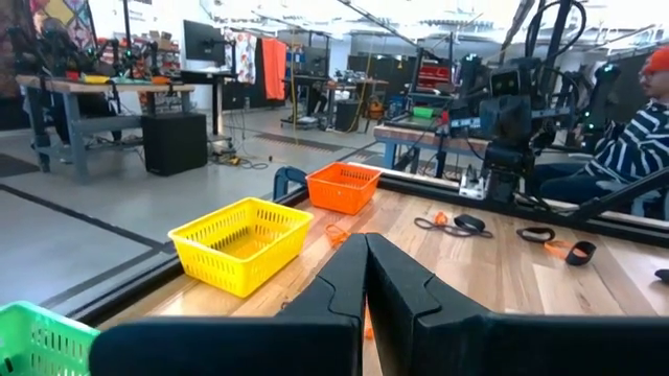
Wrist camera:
Tell me the distance between the camera and the yellow basket seen at <240, 243>. [m] A rough figure will do. Number only. -> 0.48
Fingertips: closer than 0.13 m to the green basket seen at <45, 339>? (Y/N) -> N.
What direction, left or right, puts the gripper in line with the yellow basket seen at <240, 243>? -> left
